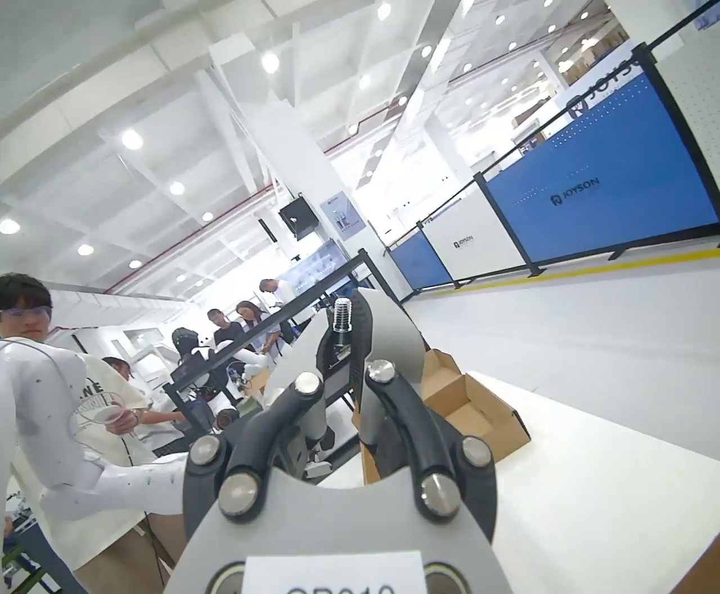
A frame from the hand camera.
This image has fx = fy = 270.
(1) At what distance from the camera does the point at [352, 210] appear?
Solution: The point at [352, 210] sits about 131.3 inches away.
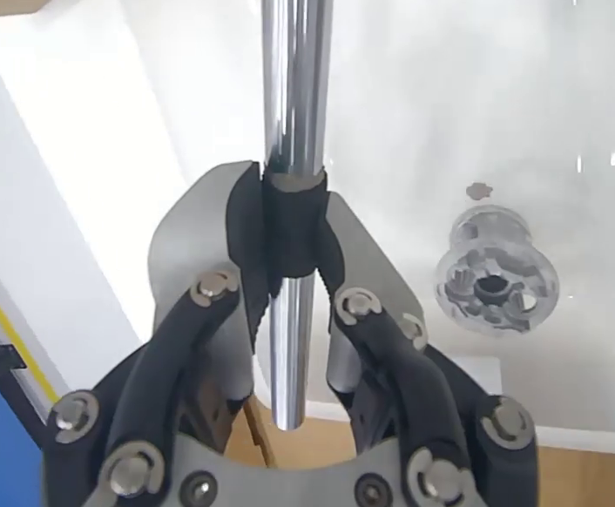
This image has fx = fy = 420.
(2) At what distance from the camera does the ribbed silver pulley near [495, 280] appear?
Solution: The ribbed silver pulley near [495, 280] sits about 8.5 inches away.
